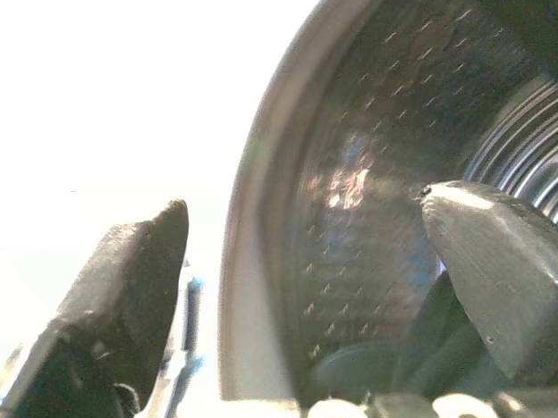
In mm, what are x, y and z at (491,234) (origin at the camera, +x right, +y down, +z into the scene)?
(43, 5, 71)

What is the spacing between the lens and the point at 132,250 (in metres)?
0.065

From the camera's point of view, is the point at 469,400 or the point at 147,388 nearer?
the point at 469,400

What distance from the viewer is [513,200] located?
73 millimetres

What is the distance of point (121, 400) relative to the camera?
67 millimetres

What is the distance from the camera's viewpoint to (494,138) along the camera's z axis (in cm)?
51.2

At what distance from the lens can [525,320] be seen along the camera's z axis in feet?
0.215

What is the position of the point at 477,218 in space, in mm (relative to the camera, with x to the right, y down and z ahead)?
(42, 2, 75)

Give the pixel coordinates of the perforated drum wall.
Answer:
(376, 191)

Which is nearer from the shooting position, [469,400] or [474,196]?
[469,400]

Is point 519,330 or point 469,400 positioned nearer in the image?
point 469,400

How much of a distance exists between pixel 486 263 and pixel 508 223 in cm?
1.1

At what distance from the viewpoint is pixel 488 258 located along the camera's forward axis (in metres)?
0.073

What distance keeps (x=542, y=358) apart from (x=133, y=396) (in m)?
0.075

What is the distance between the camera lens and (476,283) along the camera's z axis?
79mm

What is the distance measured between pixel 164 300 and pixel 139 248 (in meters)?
0.015

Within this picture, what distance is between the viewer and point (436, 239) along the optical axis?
0.305ft
